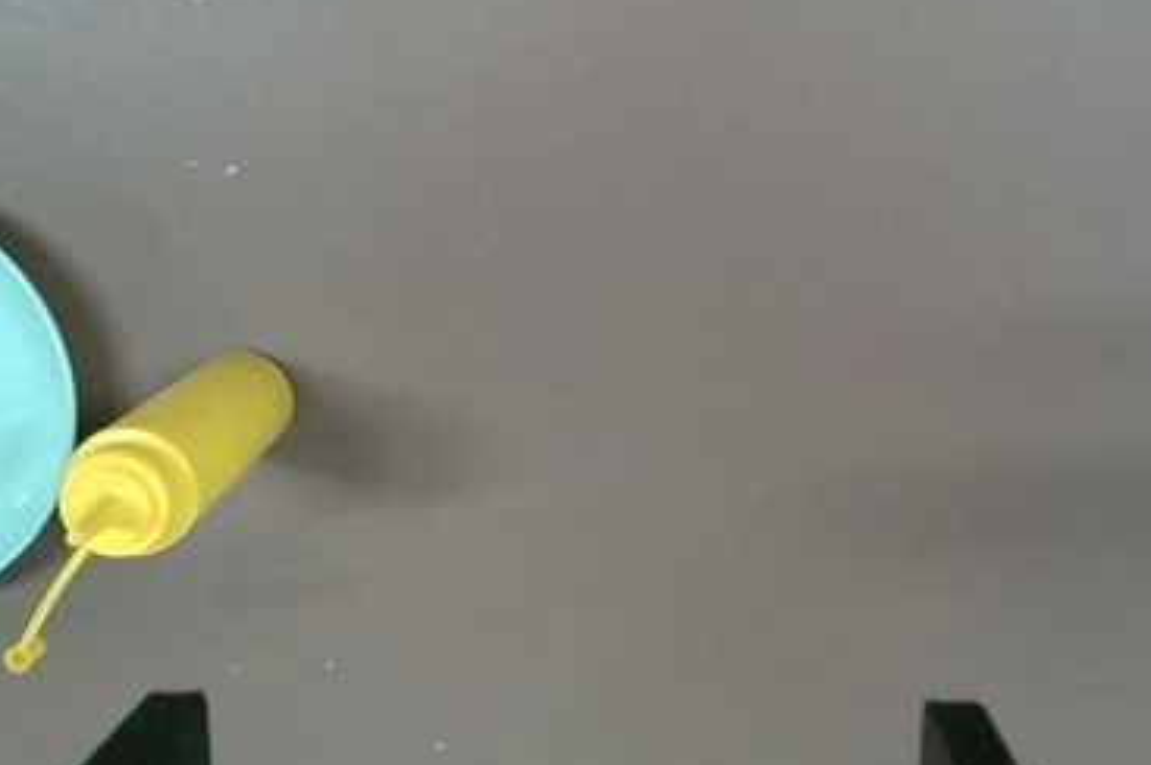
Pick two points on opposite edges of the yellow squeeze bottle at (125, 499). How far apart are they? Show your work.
Real size ~ 4.6 cm
Endpoints: (76, 450), (169, 543)
Apparent size = sqrt((169 - 76)**2 + (543 - 450)**2) = 132 px
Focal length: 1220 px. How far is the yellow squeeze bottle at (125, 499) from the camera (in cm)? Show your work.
Distance = focal length * real size / apparent size = 1220 * 4.6 / 132 = 42.5 cm
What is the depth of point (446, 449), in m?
0.56
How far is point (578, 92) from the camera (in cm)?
53.9
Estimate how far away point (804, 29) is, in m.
0.54
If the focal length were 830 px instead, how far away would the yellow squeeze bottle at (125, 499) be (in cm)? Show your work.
Distance = focal length * real size / apparent size = 830 * 4.6 / 132 = 28.9 cm
